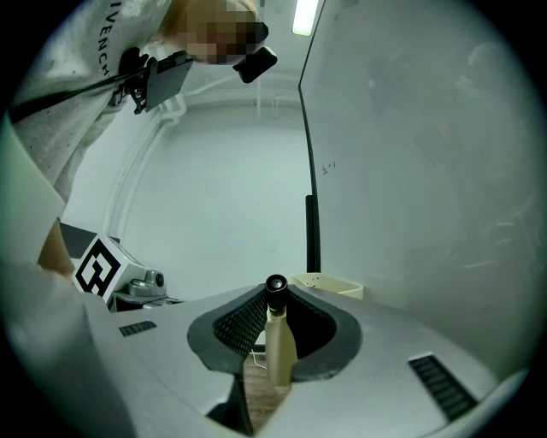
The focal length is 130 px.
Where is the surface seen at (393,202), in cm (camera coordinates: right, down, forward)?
(11.5, -1.5, 9.8)

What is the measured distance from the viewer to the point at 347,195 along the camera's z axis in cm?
17.2

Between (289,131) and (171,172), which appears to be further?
(289,131)

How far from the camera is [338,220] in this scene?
0.192m

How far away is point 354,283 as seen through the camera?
13.8 cm

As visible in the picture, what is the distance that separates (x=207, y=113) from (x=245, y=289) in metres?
3.482

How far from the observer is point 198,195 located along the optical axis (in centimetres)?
166.8

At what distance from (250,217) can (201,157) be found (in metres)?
1.355

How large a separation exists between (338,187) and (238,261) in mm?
1485

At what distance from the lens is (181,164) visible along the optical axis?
5.917 feet

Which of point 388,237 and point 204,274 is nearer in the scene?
point 388,237

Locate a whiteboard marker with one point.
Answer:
[278, 347]

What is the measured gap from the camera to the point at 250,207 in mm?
1655

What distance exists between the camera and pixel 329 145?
0.225m

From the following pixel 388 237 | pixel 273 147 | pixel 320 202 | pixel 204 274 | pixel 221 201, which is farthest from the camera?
pixel 273 147

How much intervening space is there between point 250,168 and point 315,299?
196.4 cm

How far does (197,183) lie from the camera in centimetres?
172.1

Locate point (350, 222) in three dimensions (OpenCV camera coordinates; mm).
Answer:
(106, 7, 162)
